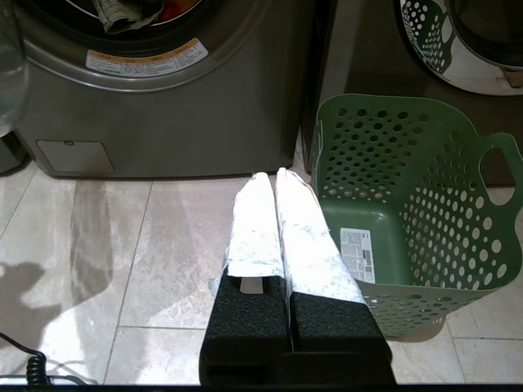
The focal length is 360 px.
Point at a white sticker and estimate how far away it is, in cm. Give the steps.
Position in the image: (129, 66)
Endpoints: (87, 67), (208, 53)
Size in the image = sqrt((208 - 87)^2 + (67 - 53)^2) = 122 px
Actual size ≈ 24.1 cm
Depth = focal length * actual size / size in the image = 360 * 24.1 / 122 = 71.1 cm
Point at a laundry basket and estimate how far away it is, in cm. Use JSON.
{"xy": [425, 235], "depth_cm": 72.1}
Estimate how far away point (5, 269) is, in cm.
78.3
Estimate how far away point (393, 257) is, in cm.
80.2
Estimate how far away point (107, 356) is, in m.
0.67
